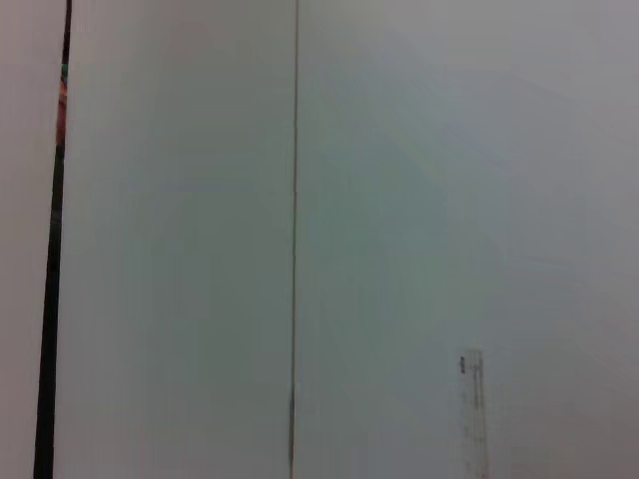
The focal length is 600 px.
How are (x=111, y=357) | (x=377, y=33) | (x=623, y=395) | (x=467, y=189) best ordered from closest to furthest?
(x=623, y=395) → (x=467, y=189) → (x=377, y=33) → (x=111, y=357)

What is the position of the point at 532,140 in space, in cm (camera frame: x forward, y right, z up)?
(36.9, 12.5, 6.1)

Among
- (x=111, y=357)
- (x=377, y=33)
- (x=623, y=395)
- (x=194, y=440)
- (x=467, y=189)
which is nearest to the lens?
(x=623, y=395)

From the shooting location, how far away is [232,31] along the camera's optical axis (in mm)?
559

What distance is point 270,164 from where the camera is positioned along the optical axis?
51.1 cm

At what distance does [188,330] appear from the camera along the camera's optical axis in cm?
56.4

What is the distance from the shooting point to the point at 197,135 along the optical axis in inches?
22.71

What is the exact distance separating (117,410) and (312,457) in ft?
0.885

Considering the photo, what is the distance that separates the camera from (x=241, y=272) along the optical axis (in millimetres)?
523

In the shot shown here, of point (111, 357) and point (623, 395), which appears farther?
point (111, 357)

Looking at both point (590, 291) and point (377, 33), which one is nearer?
point (590, 291)

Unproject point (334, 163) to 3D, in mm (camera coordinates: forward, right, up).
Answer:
(466, 7, 60)

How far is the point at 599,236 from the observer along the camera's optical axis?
0.338 m

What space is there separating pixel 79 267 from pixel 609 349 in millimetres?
568

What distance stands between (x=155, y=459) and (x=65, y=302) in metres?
0.231

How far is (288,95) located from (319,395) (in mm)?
245

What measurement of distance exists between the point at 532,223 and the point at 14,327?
59.8 centimetres

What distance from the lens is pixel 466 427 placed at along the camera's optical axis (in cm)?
37.9

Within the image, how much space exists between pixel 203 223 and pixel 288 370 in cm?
16.7

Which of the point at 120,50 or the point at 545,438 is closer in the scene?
the point at 545,438

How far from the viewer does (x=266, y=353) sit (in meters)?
0.496

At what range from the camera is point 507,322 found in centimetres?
36.7

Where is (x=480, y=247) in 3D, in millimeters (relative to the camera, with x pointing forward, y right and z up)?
(383, 97, -5)
